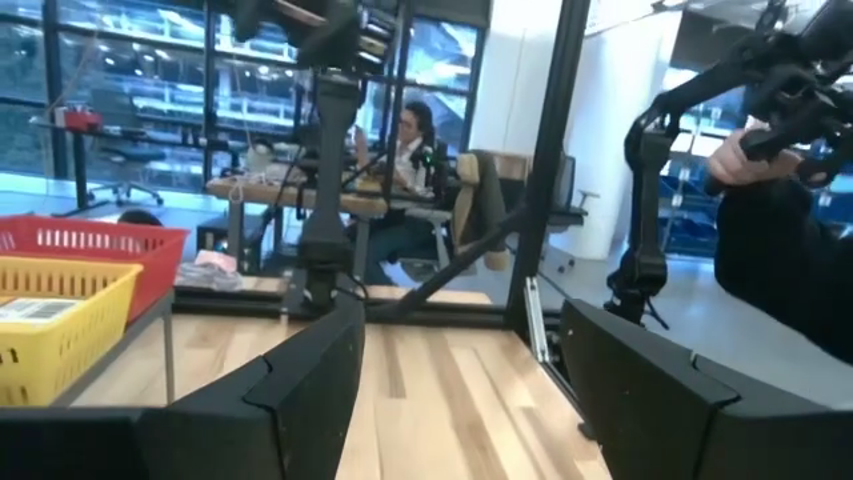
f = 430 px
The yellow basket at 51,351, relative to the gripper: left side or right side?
Left.

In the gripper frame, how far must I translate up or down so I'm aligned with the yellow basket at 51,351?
Down: 0.079 metres.

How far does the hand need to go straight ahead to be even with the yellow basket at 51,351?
~0.102 metres.

